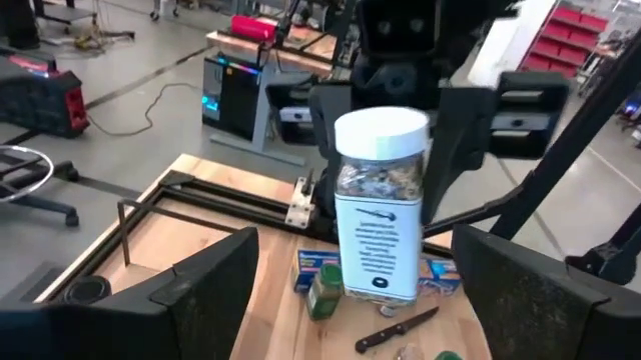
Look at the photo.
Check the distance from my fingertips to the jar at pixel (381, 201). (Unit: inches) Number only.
1.8
